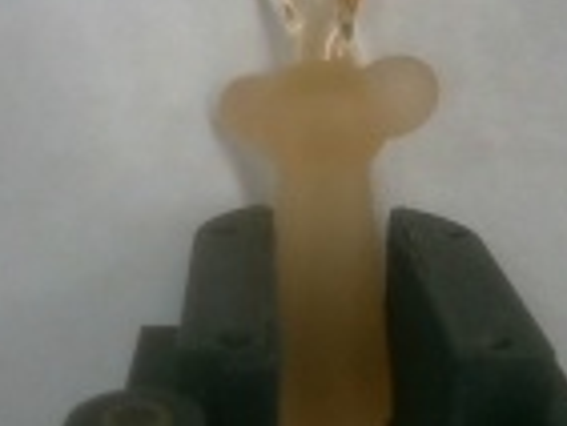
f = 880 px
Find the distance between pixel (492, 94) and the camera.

The camera depth at pixel (492, 94) is 11.4 centimetres.

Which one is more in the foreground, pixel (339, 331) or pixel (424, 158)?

When pixel (339, 331) and pixel (424, 158) are compared by distance to the camera, the closer is pixel (339, 331).

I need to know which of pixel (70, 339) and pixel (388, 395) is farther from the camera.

For pixel (70, 339) versus pixel (388, 395), the deeper object is pixel (70, 339).

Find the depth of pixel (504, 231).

The depth of pixel (504, 231) is 11.5 centimetres.

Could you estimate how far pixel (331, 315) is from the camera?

Seen from the camera, pixel (331, 315) lies at a depth of 8.6 centimetres.

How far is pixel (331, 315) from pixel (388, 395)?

Pixel (331, 315) and pixel (388, 395) sit about 0.9 centimetres from each other.

